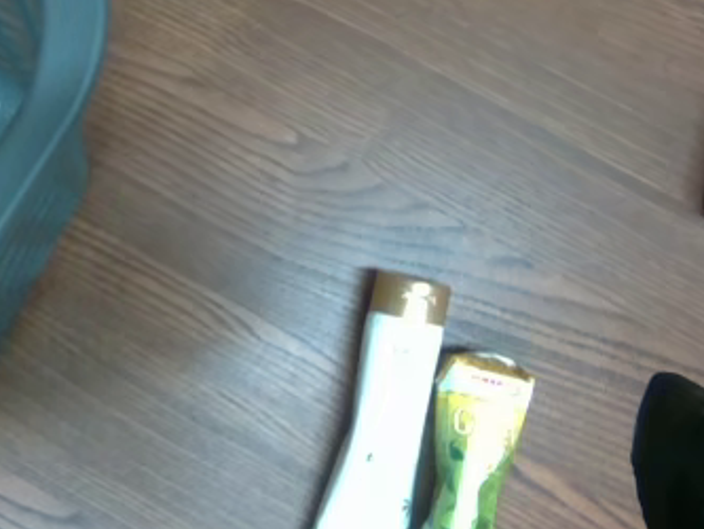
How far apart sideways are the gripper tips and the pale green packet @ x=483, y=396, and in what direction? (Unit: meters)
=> Roughly 0.134 m right.
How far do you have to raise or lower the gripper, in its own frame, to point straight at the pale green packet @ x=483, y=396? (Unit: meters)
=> It's 0.235 m down.
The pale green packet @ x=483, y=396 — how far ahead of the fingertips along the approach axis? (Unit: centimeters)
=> Roughly 24.4 cm ahead of the tips.
